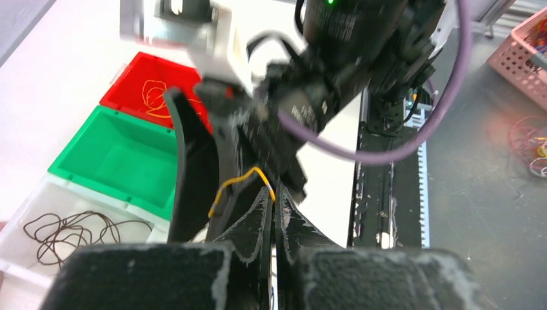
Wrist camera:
Question: Taking the surface at column 391, row 221 as the closer one, how much farther is the surface at column 527, row 81?
(a) 12.0 centimetres (b) 22.3 centimetres
Answer: a

Question: Say the depth of the surface at column 317, row 186.
(a) 100.3 centimetres (b) 48.3 centimetres
Answer: b

Question: How far from the camera would you say the surface at column 266, row 30 is?
(a) 138.2 centimetres (b) 63.4 centimetres (c) 301.1 centimetres
Answer: b

Question: Is the surface at column 518, row 276 more than 80 centimetres from where the picture was taken?
(a) No (b) Yes
Answer: a

Question: Is the surface at column 389, row 217 more remote from the camera than the surface at column 350, row 57?
(a) Yes (b) No
Answer: a

Question: Find the real distance, not the image one, between the surface at column 391, row 221 and the surface at column 266, row 30.
(a) 25.0 centimetres (b) 48.2 centimetres
Answer: b

